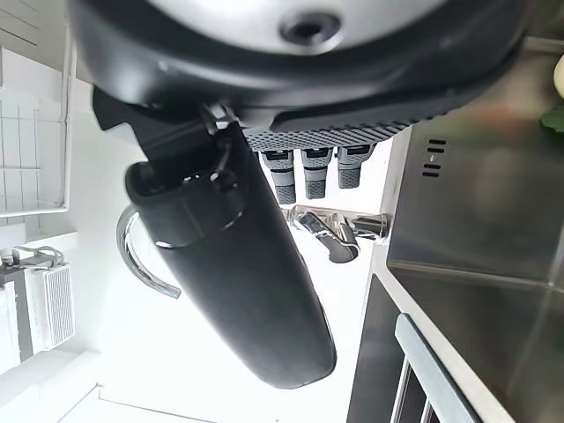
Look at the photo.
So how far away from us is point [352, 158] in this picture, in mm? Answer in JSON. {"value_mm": 152}
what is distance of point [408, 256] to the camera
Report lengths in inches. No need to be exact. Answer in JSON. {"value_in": 14}
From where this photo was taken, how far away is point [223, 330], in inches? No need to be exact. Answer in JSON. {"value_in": 3}
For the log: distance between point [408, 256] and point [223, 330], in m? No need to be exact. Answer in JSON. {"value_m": 0.33}
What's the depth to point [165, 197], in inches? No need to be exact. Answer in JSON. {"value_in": 2}
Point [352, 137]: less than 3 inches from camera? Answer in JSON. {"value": false}
